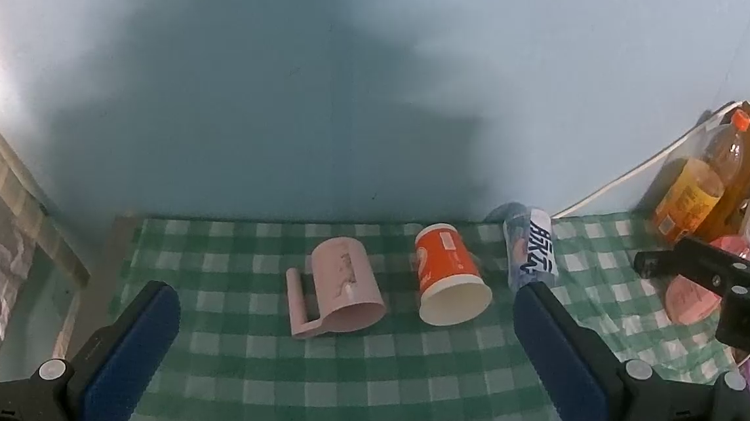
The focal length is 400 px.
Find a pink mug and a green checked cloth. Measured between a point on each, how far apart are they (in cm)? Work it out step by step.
Pink mug: pixel (345, 281), depth ≈ 42.9 cm
Green checked cloth: pixel (403, 418), depth ≈ 37.9 cm
Gap in the image plane ≈ 16.5 cm
Depth gap = 42.9 − 37.9 = 5.0 cm
Straight-line distance = √(gap in the image plane² + depth gap²) = √(16.5² + 5.0²) = 17.2 cm
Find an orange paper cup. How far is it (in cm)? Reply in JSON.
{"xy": [453, 293], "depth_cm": 43.5}
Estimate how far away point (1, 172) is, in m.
0.421
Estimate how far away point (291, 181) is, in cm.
52.1
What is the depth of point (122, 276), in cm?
48.8
